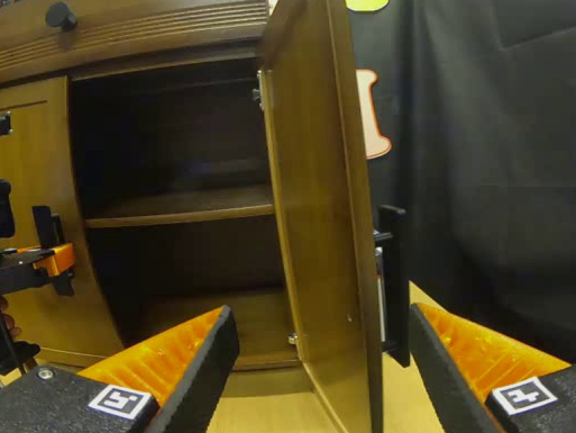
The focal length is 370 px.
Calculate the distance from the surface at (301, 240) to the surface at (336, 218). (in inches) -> 5.0 inches.
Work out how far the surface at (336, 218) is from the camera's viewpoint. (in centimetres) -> 19.4 centimetres.
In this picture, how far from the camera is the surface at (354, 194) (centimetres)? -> 16.2 centimetres.
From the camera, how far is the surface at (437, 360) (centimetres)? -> 10.6 centimetres.
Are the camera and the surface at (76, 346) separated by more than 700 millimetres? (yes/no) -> No.
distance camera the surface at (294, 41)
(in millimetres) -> 215 millimetres.
